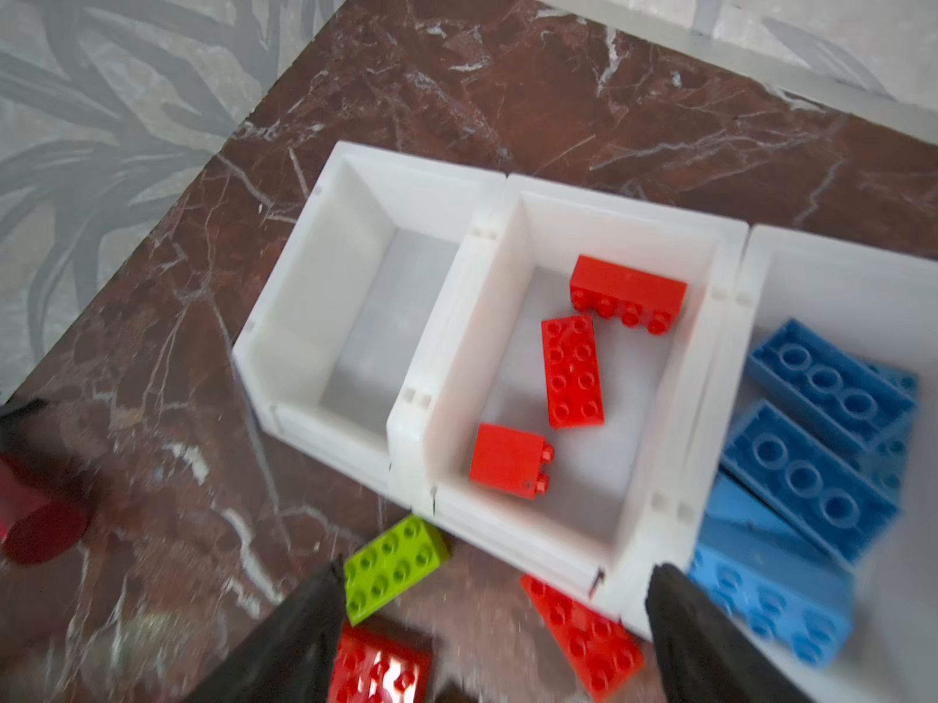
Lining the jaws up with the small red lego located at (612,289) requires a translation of 7.5 cm to the right and 1.4 cm up.
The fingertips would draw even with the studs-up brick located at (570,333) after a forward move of 16.2 cm.
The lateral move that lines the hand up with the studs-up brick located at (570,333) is 5.2 cm to the right.
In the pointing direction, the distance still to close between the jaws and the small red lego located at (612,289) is 16.3 cm.
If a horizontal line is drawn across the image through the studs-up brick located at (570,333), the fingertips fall below it.
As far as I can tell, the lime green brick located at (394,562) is 23.7 cm from the camera.
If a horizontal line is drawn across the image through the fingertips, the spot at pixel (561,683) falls below it.
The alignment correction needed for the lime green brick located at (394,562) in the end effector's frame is 5.5 cm to the left and 12.3 cm down.
